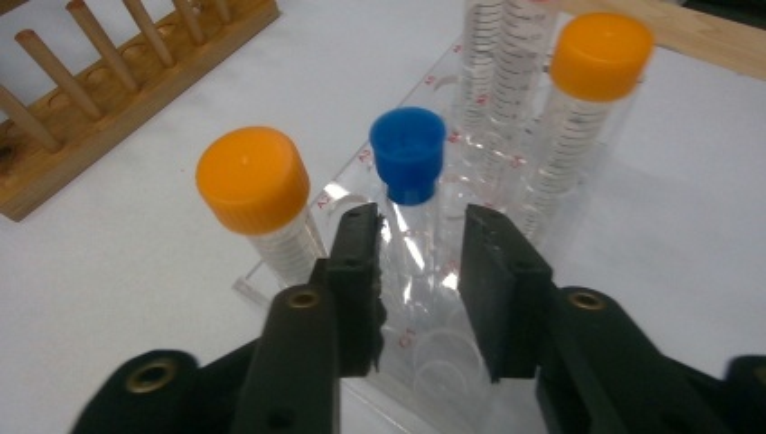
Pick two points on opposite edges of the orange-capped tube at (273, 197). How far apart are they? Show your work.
True size ≈ 2.0 cm
Edge pixels: (237, 234), (305, 166)
Size in the image = √((305 - 237)² + (234 - 166)²) = 96 px
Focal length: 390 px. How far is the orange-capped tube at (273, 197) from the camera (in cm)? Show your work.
Distance from the camera = focal length × true size / size in the image = 390 × 2.0 / 96 = 8.1 cm
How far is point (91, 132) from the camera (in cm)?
24.4
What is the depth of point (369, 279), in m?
0.07
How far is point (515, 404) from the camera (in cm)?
15.6
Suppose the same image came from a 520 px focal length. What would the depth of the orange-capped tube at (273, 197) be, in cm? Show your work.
Distance from the camera = focal length × true size / size in the image = 520 × 2.0 / 96 = 10.8 cm
